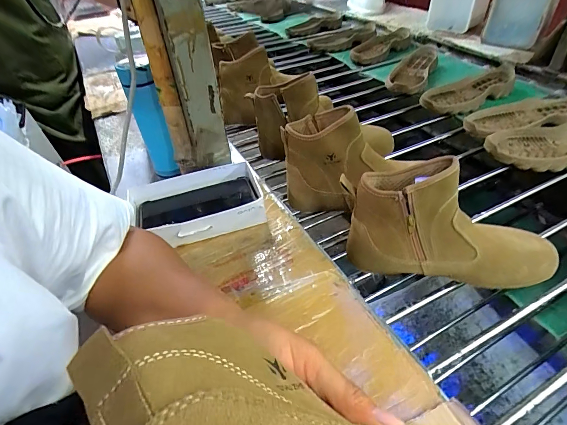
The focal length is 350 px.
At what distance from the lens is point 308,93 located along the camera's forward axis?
1.925ft

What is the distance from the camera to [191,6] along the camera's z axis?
0.426 metres

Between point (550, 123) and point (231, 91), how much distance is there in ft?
2.144

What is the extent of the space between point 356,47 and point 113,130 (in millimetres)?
759

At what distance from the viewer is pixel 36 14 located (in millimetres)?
1060

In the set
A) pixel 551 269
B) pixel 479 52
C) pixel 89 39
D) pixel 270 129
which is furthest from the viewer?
pixel 89 39

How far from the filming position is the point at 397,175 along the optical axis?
1.385ft

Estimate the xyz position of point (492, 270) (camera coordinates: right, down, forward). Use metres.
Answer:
(0.251, 0.070, 0.415)

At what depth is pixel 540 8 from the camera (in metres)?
0.932

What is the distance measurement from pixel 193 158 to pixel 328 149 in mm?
203

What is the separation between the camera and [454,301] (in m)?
0.917

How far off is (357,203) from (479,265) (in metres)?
0.164

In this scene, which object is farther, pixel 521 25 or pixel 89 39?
pixel 89 39

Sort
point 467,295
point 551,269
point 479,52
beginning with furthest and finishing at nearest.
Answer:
point 479,52, point 467,295, point 551,269

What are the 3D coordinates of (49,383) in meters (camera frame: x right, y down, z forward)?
(-0.149, 0.109, 0.221)

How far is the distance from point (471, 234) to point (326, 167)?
216 mm

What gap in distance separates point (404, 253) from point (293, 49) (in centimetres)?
91.6

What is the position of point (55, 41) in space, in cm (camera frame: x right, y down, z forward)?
(-74.6, -55.8, 113.2)

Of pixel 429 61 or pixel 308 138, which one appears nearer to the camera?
pixel 308 138

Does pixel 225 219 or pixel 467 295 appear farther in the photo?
pixel 467 295

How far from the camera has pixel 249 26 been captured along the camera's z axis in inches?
51.76

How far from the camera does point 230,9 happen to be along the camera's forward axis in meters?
1.327

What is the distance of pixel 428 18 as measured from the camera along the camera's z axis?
1.149 m
